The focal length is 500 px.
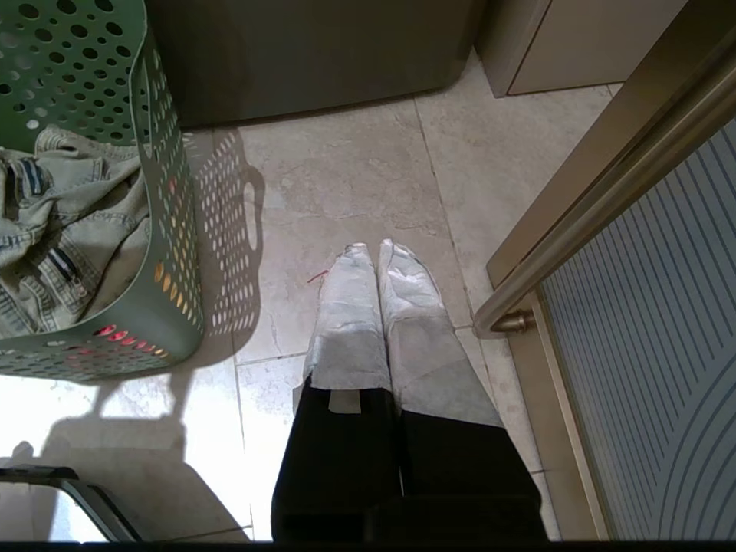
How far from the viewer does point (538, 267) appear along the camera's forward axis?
437 millimetres

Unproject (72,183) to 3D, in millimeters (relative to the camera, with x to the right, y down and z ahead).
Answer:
(-374, -117, 599)

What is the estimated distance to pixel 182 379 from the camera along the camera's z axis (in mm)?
643

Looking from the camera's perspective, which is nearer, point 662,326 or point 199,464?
point 662,326

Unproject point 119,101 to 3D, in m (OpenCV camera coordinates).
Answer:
(-0.330, -0.232, 0.633)

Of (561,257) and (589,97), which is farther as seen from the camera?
(589,97)

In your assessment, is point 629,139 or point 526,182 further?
point 526,182

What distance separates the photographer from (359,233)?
29.21 inches

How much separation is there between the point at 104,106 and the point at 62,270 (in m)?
0.236

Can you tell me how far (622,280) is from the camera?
1.461 feet

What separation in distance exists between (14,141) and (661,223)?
0.740 m

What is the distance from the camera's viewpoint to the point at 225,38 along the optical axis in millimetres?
621

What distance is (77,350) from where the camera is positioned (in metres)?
0.419

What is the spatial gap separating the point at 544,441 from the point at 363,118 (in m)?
0.547

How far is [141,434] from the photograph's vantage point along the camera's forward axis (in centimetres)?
61.6

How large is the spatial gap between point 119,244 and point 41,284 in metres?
0.098

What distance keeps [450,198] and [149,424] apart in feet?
1.753

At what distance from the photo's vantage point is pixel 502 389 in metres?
0.672

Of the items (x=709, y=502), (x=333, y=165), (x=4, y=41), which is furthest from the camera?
(x=333, y=165)

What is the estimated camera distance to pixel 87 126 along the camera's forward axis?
0.660 m

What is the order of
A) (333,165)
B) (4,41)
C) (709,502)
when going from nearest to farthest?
(709,502)
(4,41)
(333,165)

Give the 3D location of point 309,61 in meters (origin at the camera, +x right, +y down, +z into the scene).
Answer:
(-0.083, -0.301, 0.691)

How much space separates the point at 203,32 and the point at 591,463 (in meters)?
0.673
